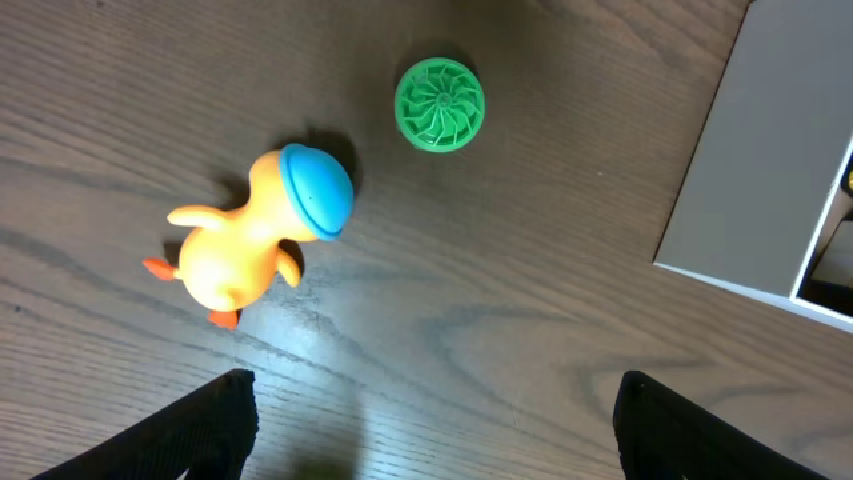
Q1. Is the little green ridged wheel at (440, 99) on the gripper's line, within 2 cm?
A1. no

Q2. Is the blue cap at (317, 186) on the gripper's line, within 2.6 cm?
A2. no

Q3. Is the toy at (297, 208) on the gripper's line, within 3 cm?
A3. no

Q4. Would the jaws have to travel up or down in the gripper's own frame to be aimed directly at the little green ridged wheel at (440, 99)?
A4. Move up.

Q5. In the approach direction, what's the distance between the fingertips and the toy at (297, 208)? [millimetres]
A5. 127 mm in the pointing direction.

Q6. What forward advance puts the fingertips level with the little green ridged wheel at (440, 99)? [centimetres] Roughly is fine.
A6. About 18 cm.

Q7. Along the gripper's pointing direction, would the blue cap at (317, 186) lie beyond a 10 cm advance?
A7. yes

